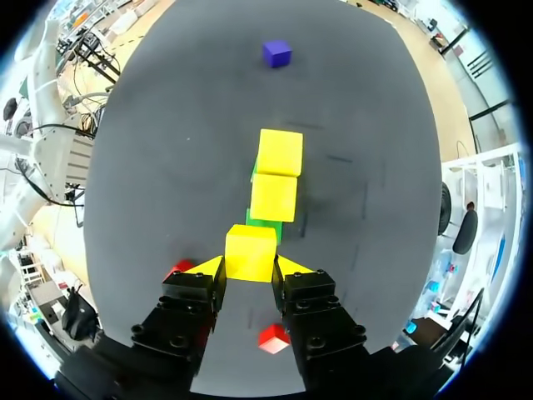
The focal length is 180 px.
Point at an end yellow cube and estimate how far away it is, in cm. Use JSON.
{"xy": [251, 245], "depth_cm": 10.1}
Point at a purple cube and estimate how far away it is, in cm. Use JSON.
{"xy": [276, 52], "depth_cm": 18.1}
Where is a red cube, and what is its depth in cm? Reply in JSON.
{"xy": [275, 339], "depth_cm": 16.8}
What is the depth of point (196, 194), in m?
0.208
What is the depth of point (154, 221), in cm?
20.9
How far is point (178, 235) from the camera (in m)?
0.207
